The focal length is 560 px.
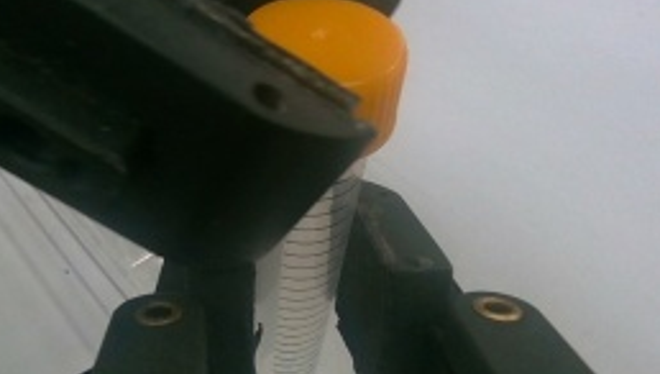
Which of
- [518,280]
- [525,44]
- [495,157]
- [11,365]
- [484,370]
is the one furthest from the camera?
[525,44]

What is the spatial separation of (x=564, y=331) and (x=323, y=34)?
17.3 centimetres

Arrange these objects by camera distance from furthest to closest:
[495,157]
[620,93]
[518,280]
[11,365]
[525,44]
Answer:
[525,44]
[620,93]
[495,157]
[518,280]
[11,365]

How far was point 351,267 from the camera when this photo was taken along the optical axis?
0.303 feet

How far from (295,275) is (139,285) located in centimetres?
12.8

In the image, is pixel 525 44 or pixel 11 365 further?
pixel 525 44

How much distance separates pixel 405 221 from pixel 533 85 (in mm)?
229

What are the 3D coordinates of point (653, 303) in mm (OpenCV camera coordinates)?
(116, 43, 215)

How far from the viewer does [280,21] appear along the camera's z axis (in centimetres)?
7.1

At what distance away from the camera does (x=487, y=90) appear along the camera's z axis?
291 mm

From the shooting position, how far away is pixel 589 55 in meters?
0.318

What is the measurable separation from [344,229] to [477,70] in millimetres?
236

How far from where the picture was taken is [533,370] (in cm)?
6.4

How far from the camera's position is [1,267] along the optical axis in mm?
195

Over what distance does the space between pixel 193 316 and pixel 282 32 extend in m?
0.037

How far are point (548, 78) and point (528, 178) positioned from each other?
0.074 meters

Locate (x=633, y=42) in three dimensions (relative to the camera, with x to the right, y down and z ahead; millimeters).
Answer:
(160, -76, 329)

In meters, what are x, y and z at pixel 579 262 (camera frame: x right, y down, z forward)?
(0.094, 0.029, 0.224)

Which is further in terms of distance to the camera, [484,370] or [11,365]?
[11,365]

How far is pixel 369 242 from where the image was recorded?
86 millimetres

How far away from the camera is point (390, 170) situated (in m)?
0.249

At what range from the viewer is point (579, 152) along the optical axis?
266 mm

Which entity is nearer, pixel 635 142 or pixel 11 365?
pixel 11 365
